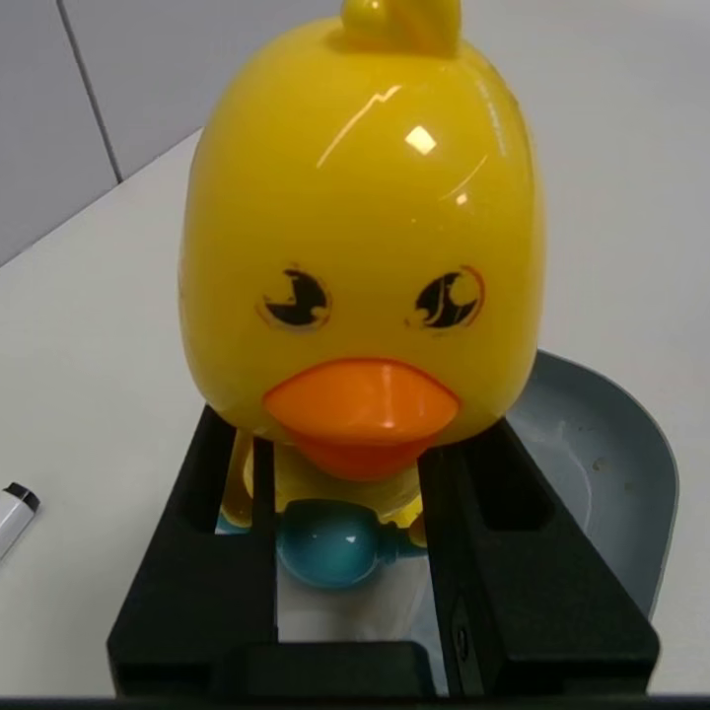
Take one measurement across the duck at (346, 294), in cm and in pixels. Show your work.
Actual size ≈ 4.9 cm
Endpoints: (178, 294), (541, 294)
Apparent size = 541 - 178 = 363 px
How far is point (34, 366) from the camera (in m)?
0.303
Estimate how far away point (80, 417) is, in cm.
28.0
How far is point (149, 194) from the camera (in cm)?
38.5
